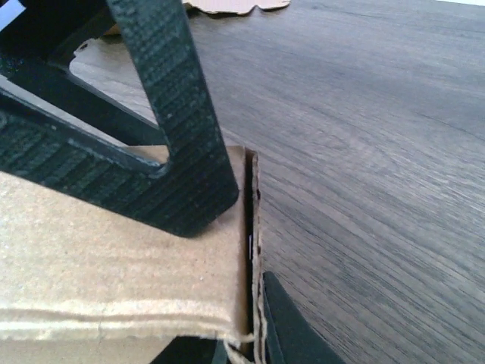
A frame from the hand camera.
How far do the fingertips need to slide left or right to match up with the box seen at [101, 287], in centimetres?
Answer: 2.8 cm to the left
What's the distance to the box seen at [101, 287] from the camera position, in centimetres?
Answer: 5.6 cm
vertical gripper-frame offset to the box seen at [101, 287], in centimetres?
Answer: 2.9 cm up
